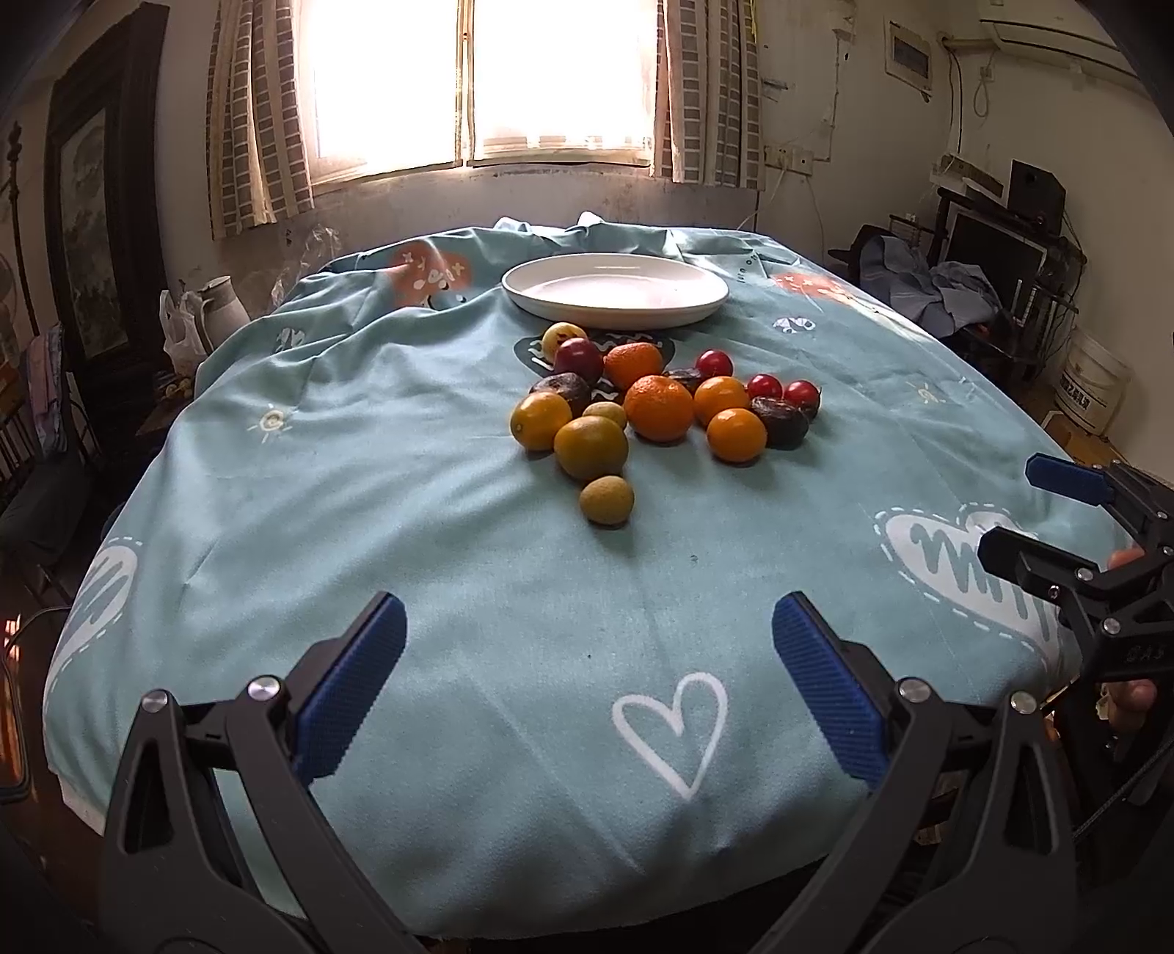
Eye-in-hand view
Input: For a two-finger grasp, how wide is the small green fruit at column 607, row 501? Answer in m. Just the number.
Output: 0.03
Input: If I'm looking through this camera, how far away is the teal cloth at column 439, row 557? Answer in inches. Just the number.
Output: 9
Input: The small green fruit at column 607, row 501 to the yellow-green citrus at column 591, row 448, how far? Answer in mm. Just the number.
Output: 35
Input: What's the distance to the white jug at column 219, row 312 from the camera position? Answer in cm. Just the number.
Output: 74
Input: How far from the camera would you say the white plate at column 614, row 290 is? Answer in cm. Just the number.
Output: 52
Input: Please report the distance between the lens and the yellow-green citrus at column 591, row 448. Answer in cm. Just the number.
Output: 25
